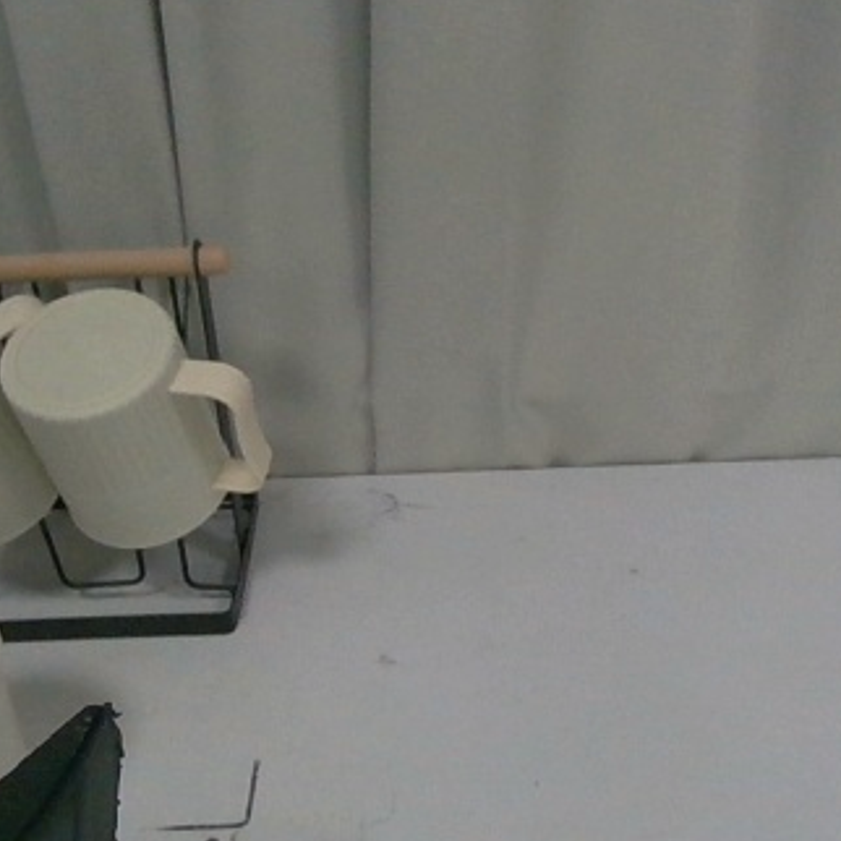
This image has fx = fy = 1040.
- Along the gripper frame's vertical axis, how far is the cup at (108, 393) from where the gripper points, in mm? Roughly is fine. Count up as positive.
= -110
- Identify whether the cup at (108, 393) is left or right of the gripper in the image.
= left
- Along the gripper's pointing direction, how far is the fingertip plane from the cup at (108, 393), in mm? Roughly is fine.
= 303
